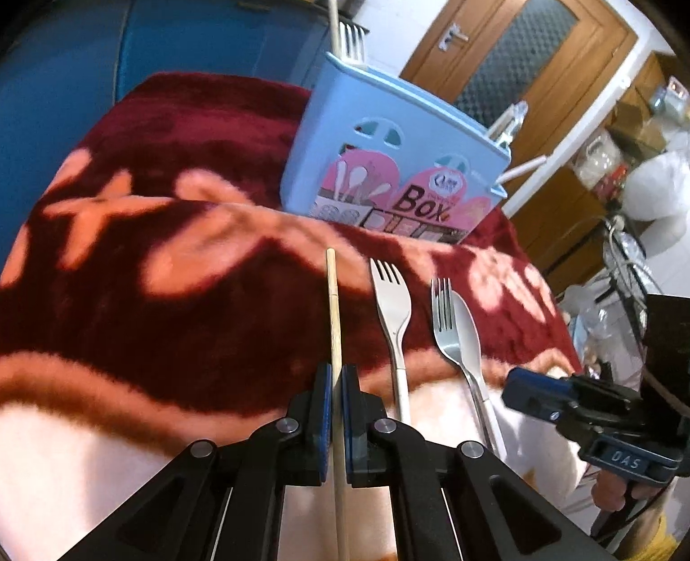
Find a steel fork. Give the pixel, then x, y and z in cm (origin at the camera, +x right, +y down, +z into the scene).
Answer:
[449, 324], at (6.9, 2.8, 17.3)

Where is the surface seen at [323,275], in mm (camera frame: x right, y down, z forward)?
(-12, -3, 163)

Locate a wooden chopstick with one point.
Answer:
(332, 306)

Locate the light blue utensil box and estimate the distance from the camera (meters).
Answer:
(404, 171), 0.174 meters

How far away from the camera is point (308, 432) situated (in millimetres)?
74

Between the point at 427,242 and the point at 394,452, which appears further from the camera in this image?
the point at 427,242

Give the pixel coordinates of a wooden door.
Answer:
(525, 68)

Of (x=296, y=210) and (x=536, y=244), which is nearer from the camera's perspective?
(x=296, y=210)

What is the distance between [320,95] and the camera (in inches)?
5.73

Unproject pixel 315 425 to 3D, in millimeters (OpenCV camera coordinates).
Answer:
(-9, 44, 77)

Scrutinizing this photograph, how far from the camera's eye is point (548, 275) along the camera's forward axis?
57.2 centimetres

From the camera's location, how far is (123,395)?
0.081 meters

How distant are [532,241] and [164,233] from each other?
4.311 feet

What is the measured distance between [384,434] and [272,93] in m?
0.413

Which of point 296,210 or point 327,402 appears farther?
point 296,210

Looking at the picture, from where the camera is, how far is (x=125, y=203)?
130 millimetres

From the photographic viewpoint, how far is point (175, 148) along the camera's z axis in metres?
0.183

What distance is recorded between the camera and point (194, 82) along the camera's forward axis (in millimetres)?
271

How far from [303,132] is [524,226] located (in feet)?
4.393

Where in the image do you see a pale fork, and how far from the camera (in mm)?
[393, 306], 164 mm

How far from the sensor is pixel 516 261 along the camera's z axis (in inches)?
11.99

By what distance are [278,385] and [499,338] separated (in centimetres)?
18.3
